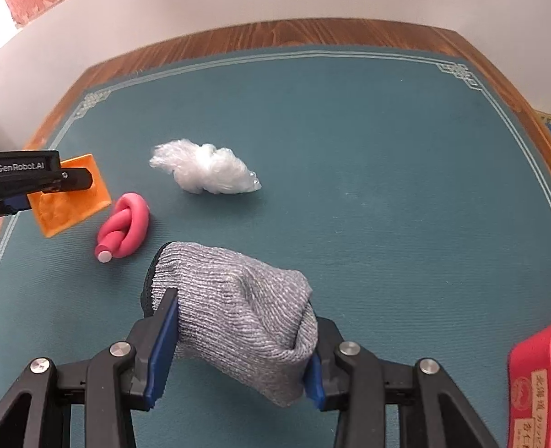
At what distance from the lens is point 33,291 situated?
0.705 ft

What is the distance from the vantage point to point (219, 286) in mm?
105

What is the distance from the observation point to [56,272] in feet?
0.740

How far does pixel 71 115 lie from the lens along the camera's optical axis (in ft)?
1.318

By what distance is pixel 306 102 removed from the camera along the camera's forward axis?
0.317 meters

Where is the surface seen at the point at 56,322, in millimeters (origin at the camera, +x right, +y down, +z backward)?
(-206, 97, -197)

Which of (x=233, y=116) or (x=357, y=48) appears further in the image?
(x=357, y=48)

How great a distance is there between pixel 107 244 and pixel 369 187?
0.768ft

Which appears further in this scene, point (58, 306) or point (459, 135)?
point (459, 135)

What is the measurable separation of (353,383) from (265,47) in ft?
1.621

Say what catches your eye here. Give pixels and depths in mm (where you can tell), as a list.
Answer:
- red container (532, 368)
- white plastic wad (207, 172): 215 mm
- green mat (377, 185): 243 mm
- pink knotted tube (125, 226): 226 mm
- grey knit glove (240, 314): 97 mm

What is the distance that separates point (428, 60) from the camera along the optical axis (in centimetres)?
36.7

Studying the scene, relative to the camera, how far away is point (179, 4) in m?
0.460

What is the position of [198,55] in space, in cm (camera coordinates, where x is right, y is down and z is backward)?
(-13.2, -31.3, -43.9)

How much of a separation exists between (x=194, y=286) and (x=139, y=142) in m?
0.281

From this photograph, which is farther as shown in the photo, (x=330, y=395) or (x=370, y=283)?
(x=370, y=283)

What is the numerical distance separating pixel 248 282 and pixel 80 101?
0.569m

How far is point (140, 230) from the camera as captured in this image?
224 millimetres
